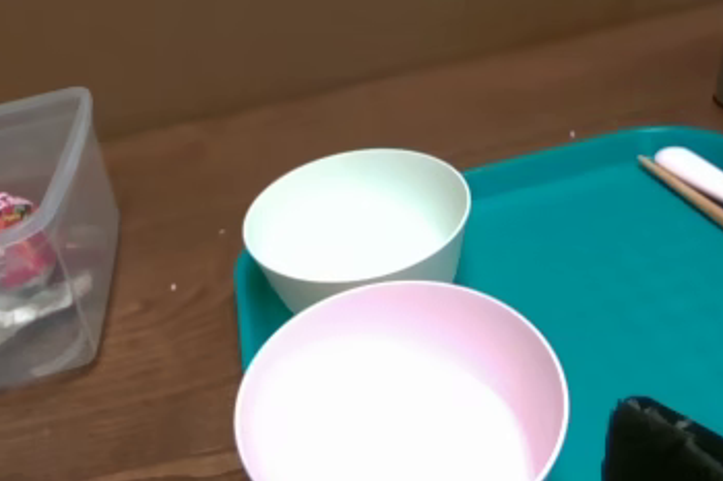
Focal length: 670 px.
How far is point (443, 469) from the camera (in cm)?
25.5
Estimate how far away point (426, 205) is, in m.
0.38
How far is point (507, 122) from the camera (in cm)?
50.1
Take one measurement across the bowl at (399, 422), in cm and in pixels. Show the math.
Actual span ≈ 11.6 cm
Edge pixels: (236, 418), (567, 418)
Span in the image = 567 - 236 = 331 px
